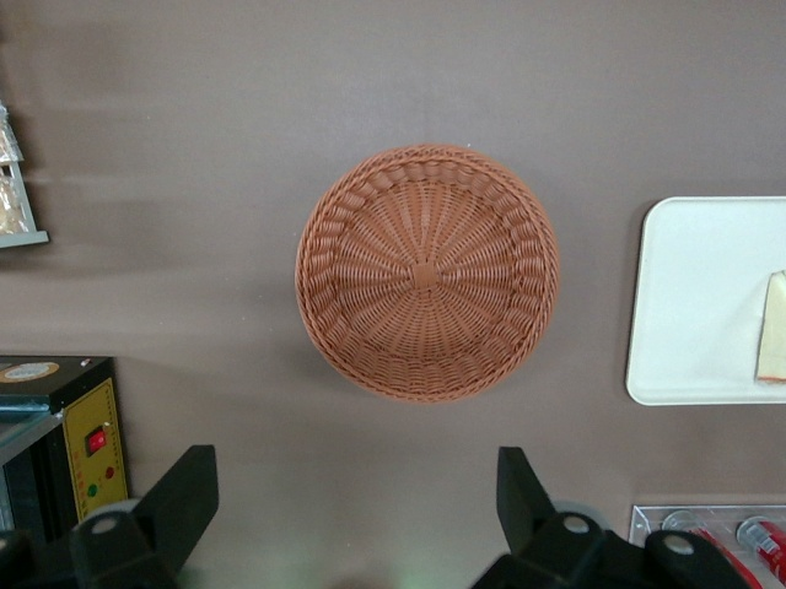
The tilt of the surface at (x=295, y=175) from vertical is 90°.
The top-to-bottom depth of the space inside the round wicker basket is 48mm.
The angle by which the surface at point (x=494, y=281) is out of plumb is 84°.
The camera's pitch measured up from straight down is 13°.
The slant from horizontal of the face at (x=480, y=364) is 53°.
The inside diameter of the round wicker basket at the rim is 275mm.
